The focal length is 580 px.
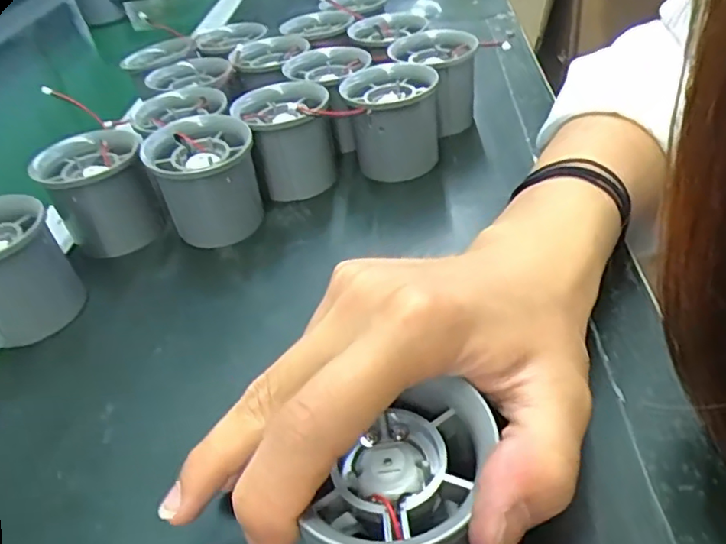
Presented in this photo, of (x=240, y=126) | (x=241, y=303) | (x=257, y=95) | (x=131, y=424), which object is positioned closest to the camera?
(x=131, y=424)

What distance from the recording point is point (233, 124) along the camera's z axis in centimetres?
31.1

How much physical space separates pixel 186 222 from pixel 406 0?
47.6 centimetres

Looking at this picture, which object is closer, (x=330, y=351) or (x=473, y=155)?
(x=330, y=351)

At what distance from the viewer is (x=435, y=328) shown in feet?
0.477

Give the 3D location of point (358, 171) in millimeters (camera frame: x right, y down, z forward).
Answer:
(-3, -62, 354)

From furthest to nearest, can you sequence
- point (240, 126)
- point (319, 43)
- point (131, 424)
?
1. point (319, 43)
2. point (240, 126)
3. point (131, 424)

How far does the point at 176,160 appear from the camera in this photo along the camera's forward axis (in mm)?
298

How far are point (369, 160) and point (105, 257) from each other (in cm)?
15.9

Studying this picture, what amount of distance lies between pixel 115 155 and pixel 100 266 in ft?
0.199

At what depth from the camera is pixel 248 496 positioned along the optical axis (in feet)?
0.435

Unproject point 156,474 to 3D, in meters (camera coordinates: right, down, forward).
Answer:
(-0.075, 0.073, 0.208)

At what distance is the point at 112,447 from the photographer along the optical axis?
220mm

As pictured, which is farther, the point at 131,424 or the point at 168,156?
the point at 168,156

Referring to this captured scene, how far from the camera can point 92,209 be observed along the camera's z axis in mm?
297

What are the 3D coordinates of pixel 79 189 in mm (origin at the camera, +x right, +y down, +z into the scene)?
(-141, -41, 287)

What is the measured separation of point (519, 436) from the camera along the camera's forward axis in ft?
0.451

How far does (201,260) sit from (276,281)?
0.169ft

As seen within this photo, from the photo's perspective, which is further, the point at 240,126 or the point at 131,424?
the point at 240,126

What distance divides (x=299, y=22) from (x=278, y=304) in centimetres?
27.4

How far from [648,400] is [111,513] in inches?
7.60

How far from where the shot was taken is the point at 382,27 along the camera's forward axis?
0.422 metres

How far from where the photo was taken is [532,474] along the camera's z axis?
0.128 m
